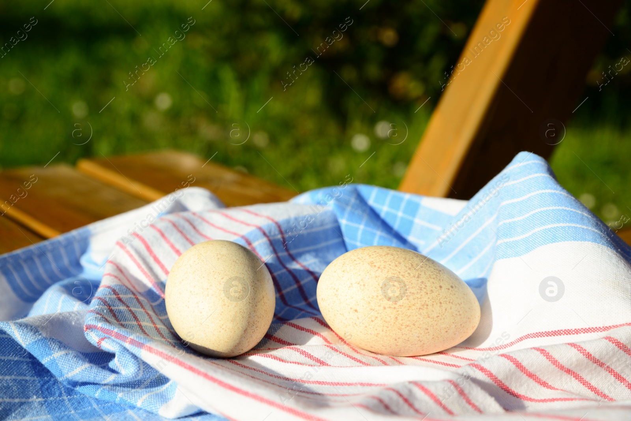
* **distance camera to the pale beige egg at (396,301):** 12.5in.
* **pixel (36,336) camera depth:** 12.5in.
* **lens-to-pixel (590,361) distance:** 11.9in.
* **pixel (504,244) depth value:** 13.7in.
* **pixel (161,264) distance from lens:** 14.5in.
